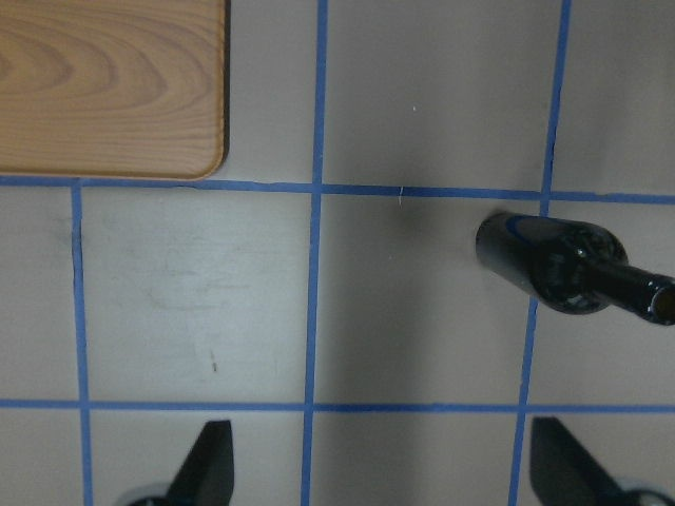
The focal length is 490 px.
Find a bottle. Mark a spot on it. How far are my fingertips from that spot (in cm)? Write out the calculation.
Where the fingertips would meet: pixel (378, 429), depth ~ 16.0 cm
Bottle: pixel (571, 264), depth ~ 35.0 cm
Ahead = object depth - fingertip depth = 35.0 - 16.0 = 19.0 cm
Right of the fingertips ~ 15.3 cm
Down from the fingertips ~ -5.0 cm
Total distance = sqrt(ahead**2 + right**2 + down**2) = sqrt(19.0**2 + 15.3**2 + (-5.0)**2) = 24.9 cm
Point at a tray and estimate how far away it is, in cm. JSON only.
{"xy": [113, 84], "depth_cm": 47.2}
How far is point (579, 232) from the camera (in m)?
0.359
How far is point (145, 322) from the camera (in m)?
0.513
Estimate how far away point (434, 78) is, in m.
0.489
